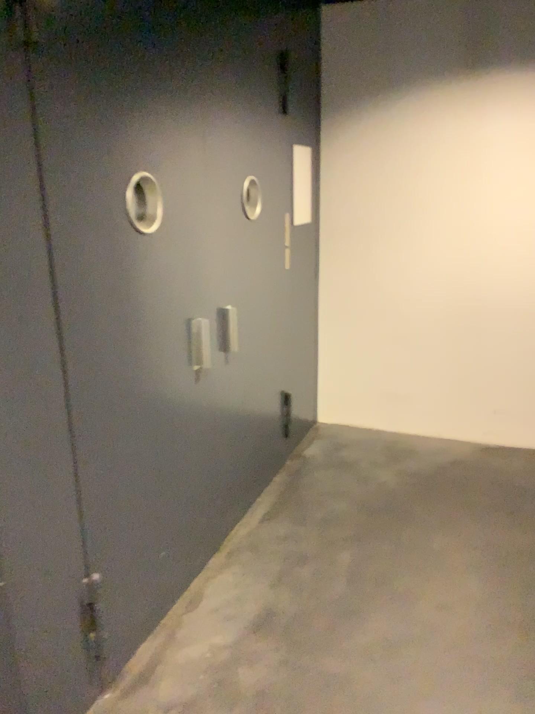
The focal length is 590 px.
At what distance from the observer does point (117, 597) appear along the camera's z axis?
1966 mm

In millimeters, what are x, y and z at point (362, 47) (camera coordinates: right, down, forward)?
(552, -1737, 3395)

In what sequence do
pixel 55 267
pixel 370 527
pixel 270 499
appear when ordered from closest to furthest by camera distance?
pixel 55 267
pixel 370 527
pixel 270 499

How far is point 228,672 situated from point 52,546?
80 cm

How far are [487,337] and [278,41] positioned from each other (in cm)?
203

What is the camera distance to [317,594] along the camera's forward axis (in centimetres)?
238

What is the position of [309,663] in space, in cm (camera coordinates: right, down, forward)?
(15, 109, 204)

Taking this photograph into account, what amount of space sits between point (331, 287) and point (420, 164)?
906 millimetres

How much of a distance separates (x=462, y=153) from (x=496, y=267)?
0.68 meters

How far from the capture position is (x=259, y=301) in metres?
2.94

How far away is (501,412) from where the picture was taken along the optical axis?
364 cm

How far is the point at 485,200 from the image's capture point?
133 inches

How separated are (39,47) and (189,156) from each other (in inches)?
30.8

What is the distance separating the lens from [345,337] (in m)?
3.88

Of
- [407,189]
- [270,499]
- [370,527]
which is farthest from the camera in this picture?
[407,189]

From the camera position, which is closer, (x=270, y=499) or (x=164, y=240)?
(x=164, y=240)

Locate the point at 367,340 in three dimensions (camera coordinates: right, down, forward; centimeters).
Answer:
(66, -6, 385)

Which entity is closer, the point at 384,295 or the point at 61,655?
the point at 61,655

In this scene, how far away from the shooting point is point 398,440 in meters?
3.80

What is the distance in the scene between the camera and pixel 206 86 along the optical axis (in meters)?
2.23

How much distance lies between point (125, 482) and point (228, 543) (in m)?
0.93

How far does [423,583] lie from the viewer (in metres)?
2.43

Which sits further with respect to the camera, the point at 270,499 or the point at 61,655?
the point at 270,499
